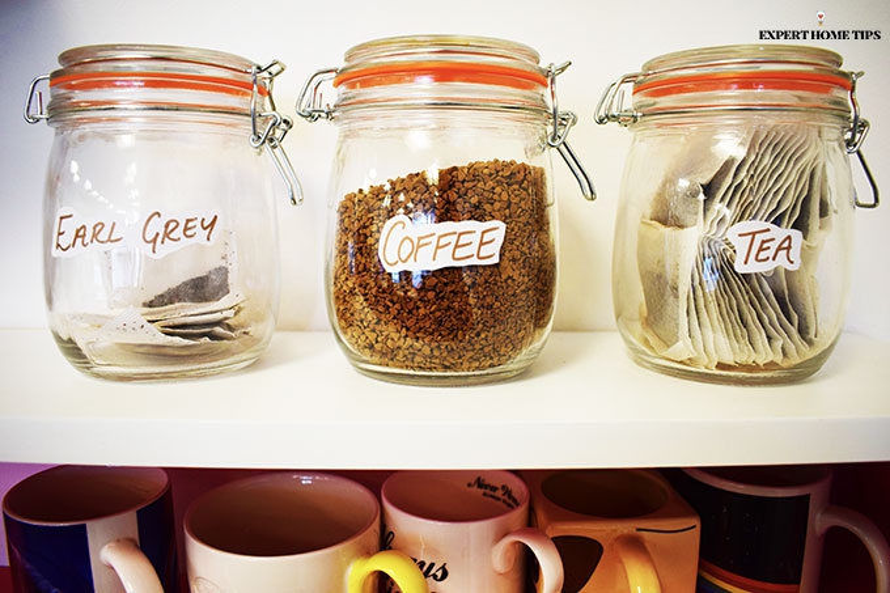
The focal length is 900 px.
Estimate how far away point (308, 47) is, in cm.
51.4
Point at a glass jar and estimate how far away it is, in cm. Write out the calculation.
Location: (441, 206)
Endpoints: (441, 35), (444, 384)
Span in pixels = sqrt((444 - 441)**2 + (384 - 35)**2) = 349 px
Physical span ~ 16.0 cm
Depth = focal length * physical span / span in pixels = 900 * 16.0 / 349 = 41.3 cm
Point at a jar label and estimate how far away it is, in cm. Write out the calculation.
Location: (130, 233)
Endpoints: (53, 234), (219, 227)
Span in pixels = sqrt((219 - 53)**2 + (234 - 227)**2) = 166 px
Physical span ~ 7.7 cm
Depth = focal length * physical span / span in pixels = 900 * 7.7 / 166 = 41.7 cm
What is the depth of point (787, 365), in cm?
41.8
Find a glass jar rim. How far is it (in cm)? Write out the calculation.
Location: (152, 80)
Endpoints: (50, 80), (267, 85)
Span in pixels = sqrt((267 - 50)**2 + (85 - 80)**2) = 217 px
Physical span ~ 10.1 cm
Depth = focal length * physical span / span in pixels = 900 * 10.1 / 217 = 41.9 cm
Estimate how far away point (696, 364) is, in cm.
42.4
